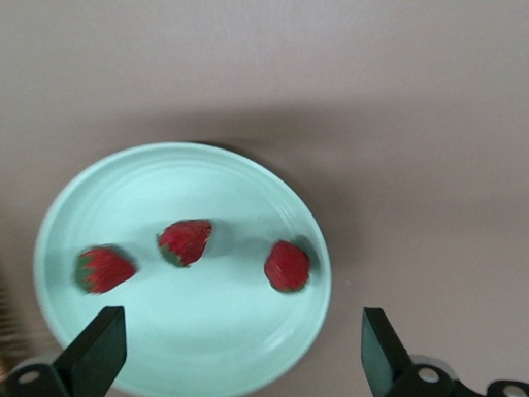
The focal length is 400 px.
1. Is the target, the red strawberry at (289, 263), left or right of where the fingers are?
right
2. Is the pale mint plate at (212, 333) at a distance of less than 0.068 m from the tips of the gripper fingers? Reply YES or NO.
NO
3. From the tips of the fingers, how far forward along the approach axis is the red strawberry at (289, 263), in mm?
97
